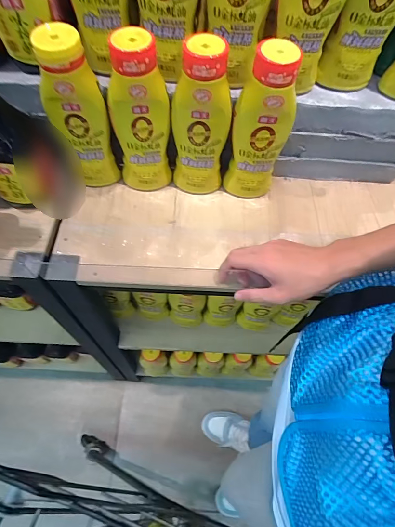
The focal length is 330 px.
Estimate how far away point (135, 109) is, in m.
0.420
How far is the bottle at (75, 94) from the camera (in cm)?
44.3
